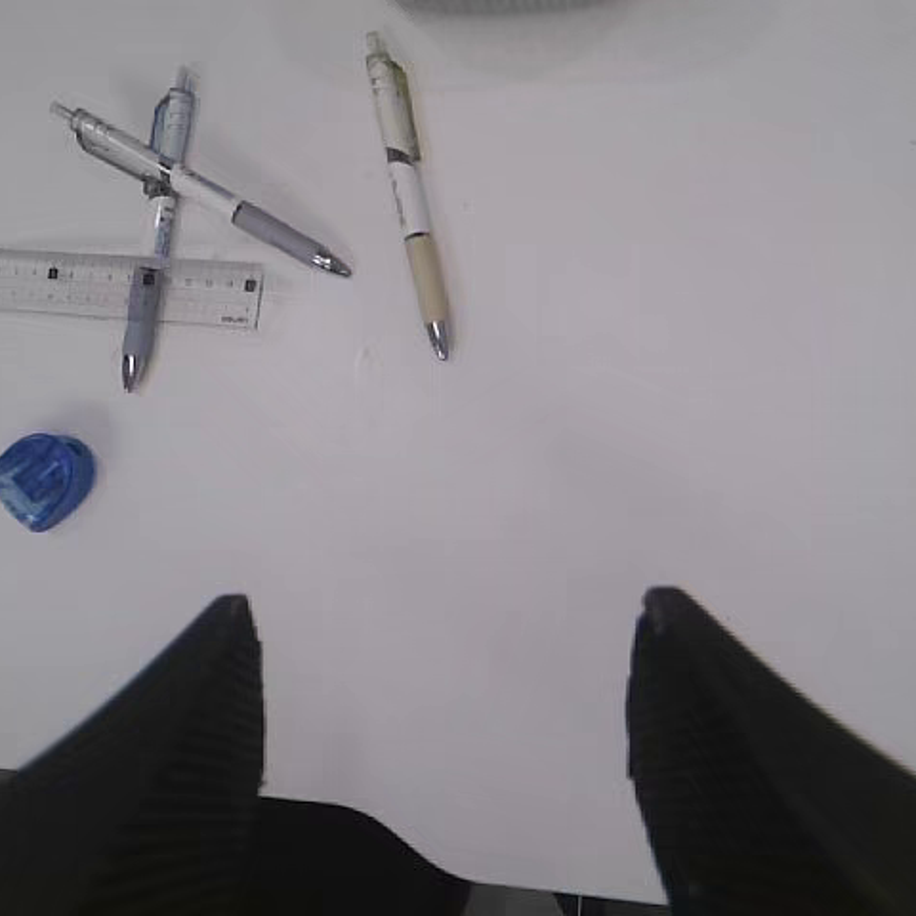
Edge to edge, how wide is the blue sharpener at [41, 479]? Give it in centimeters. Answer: 4.3 cm wide.
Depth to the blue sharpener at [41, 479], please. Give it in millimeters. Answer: The camera is 416 mm from the blue sharpener at [41, 479].
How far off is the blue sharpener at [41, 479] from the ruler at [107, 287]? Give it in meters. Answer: I get 0.092 m.
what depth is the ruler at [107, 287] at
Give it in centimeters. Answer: That's 43.0 cm.
